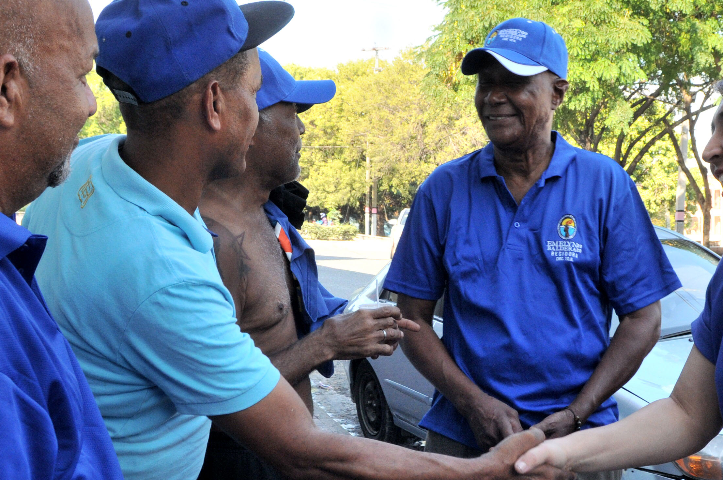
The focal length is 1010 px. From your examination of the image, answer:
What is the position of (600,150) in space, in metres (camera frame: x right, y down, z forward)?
(6.29, -2.35, 26.38)

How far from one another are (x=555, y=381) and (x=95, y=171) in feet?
4.62

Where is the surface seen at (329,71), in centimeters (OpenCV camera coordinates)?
(-213, -1163, 7135)

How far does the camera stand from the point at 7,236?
1.24 meters

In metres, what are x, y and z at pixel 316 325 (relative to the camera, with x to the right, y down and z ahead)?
(-0.13, 0.25, 3.01)

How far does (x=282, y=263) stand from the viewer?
297 centimetres

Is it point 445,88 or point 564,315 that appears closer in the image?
point 564,315

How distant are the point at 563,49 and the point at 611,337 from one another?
0.93 meters

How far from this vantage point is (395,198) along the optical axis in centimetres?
6706

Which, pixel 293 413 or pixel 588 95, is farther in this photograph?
pixel 588 95

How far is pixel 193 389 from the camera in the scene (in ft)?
6.22

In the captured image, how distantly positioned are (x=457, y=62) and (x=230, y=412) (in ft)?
56.4

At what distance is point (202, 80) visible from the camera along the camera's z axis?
7.09 feet

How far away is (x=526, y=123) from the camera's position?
3.03 metres

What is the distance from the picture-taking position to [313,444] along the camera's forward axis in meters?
2.03

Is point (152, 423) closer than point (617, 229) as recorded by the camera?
Yes

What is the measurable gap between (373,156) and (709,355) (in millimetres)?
54711

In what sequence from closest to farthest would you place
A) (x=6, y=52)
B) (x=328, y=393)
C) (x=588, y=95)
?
(x=6, y=52), (x=328, y=393), (x=588, y=95)

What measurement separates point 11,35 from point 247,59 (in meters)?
0.99

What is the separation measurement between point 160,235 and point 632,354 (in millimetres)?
1549

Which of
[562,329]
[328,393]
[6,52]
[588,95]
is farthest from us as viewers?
[588,95]

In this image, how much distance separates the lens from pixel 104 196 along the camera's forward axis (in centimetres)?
205

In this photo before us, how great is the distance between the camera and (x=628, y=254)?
297 centimetres
